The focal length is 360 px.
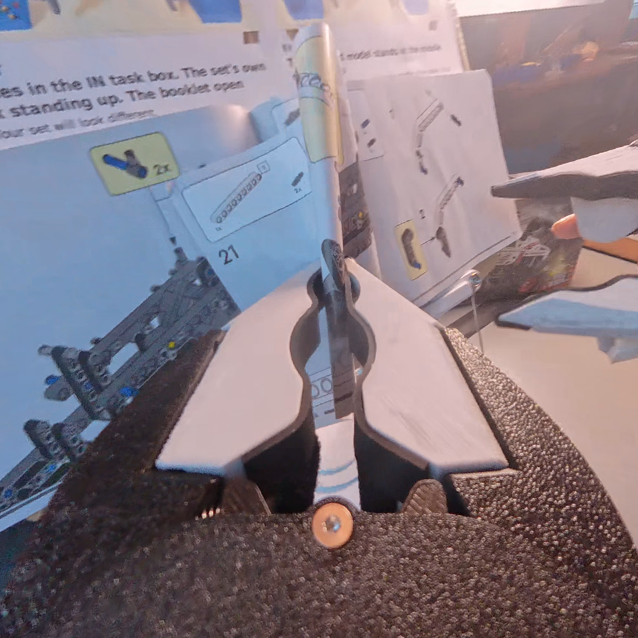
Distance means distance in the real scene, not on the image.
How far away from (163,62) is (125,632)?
18.7 centimetres

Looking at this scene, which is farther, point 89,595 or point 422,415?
point 422,415

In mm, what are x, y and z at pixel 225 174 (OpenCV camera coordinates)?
(-40, -63, 155)

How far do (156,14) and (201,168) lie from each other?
0.068 metres

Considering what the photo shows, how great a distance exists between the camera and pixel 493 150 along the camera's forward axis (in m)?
0.250

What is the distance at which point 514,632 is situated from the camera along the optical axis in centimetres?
4.3

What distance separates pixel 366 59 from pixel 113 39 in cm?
12.9

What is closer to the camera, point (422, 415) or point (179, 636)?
point (179, 636)

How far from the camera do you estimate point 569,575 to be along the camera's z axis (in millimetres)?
48

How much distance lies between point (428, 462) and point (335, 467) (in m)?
0.265

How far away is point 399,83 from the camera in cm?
19.6

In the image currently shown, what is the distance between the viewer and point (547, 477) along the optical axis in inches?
2.43

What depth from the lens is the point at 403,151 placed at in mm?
200

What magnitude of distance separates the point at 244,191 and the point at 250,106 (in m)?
0.049

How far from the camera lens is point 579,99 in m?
0.473

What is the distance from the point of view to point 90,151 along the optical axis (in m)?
0.137

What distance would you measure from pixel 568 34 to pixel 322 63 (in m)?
0.514

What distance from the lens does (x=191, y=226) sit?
0.154 m

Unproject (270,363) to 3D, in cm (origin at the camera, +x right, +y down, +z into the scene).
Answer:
(-1.1, 1.0, 8.8)

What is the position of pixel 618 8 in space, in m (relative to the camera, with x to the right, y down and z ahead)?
(0.370, -0.384, 0.394)
